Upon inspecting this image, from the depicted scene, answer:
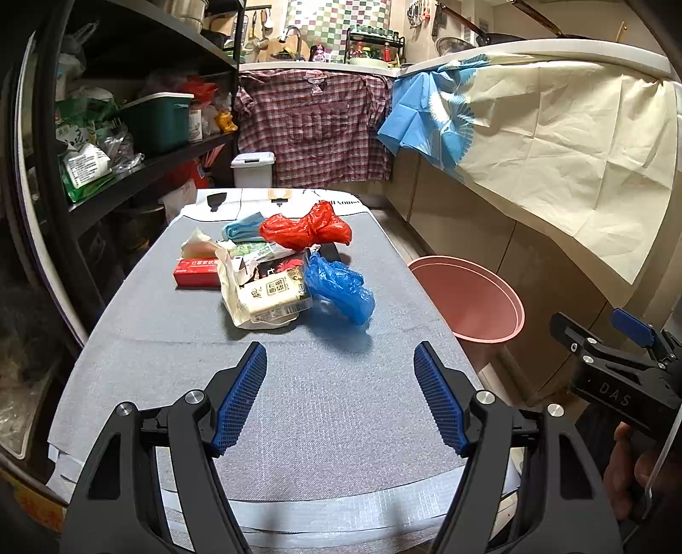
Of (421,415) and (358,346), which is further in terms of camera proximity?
(358,346)

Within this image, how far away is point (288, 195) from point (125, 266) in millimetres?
454

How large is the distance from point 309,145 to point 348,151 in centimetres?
20.5

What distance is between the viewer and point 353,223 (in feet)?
1.737

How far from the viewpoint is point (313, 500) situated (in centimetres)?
14.3

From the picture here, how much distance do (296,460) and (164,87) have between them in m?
1.048

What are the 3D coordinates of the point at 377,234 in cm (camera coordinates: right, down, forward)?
(6.8, -8.2, 49.1)

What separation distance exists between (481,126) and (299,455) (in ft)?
2.374

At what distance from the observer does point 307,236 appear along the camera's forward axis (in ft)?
1.255

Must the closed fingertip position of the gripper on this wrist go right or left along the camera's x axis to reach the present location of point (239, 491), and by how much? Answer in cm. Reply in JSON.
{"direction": "left", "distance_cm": 7.7}

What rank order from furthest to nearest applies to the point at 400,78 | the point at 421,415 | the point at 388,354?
the point at 400,78 > the point at 388,354 > the point at 421,415

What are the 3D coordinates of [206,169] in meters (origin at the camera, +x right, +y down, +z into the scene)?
(-0.572, -0.460, 0.942)

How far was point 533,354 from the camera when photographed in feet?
1.486

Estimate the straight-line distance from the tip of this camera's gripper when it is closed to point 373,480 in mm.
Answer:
130

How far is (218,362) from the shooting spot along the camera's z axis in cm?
24.0

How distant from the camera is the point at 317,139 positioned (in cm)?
119.4

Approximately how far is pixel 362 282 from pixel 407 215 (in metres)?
0.935

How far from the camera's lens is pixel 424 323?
0.298 meters

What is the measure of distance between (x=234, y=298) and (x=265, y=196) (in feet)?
1.333

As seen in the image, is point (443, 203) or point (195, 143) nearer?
point (195, 143)

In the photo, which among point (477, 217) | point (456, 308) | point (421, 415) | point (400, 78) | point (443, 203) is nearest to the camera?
point (421, 415)

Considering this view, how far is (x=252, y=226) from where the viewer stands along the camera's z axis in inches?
16.59

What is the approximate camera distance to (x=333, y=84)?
104.1 centimetres

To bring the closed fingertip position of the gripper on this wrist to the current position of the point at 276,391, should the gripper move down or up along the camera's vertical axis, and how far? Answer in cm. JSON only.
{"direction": "down", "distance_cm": 7.1}

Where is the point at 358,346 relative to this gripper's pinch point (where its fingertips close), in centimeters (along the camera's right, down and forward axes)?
(1.9, 4.0, 14.8)

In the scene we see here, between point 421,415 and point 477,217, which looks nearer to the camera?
point 421,415

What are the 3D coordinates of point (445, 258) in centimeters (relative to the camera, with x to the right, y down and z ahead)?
(22.5, -4.0, 53.4)
